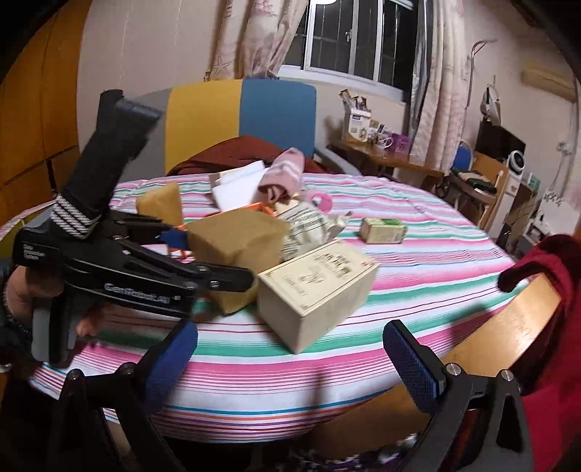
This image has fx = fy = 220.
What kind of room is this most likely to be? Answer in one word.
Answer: Bedroom
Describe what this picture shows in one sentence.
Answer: A hand-held black gripper reaches towards cardboard-coloured boxes and other clutter on a striped bed in a room with a curtained window.
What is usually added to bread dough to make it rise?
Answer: Yeast
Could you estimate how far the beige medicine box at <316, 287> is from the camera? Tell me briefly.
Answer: I'd say 0.161m.
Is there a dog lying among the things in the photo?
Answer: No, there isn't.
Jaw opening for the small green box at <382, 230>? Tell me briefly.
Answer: Around 0.038m across.
